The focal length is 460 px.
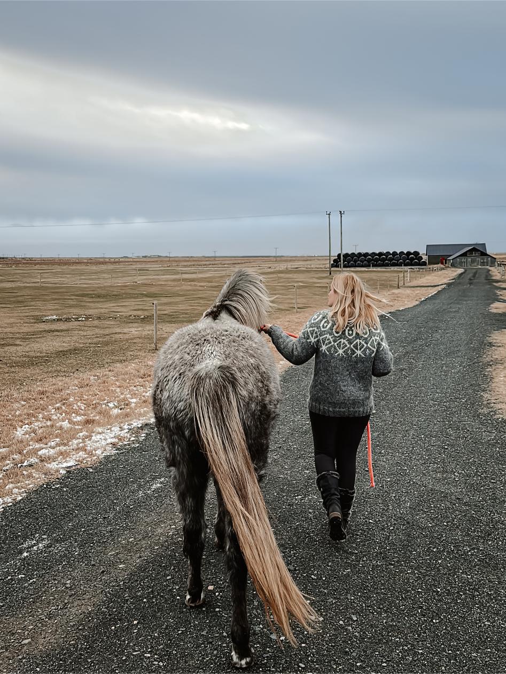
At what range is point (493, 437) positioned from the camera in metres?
6.18

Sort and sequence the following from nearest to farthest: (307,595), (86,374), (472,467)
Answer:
(307,595) < (472,467) < (86,374)

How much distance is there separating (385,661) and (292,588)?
2.13 feet

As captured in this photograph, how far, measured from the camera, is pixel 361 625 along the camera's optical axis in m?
2.95

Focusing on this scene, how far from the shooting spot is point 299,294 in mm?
34656

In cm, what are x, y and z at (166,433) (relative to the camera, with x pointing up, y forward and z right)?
(-67, 321, -60)

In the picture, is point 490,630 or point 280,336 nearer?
point 490,630

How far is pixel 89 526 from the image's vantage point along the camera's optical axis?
4.14 meters

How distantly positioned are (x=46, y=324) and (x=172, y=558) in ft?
59.2

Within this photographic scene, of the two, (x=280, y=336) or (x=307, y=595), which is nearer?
(x=307, y=595)

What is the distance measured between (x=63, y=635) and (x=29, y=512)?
1.84 meters

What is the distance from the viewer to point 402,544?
384cm

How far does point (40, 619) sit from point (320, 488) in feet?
7.31

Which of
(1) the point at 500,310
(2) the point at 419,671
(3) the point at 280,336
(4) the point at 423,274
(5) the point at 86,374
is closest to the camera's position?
(2) the point at 419,671

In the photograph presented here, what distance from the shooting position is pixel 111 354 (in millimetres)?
12875

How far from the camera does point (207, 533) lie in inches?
161

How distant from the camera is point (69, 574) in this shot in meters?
3.49

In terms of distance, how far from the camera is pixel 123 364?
11.4m

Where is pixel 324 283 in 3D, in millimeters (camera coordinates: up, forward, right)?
(5409, 46531, 7194)

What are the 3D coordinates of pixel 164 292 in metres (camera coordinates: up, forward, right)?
(3.61, 37.44, -7.18)

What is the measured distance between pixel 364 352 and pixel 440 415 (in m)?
4.07

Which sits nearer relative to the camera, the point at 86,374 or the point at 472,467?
the point at 472,467

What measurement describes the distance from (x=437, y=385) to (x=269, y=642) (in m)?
6.89
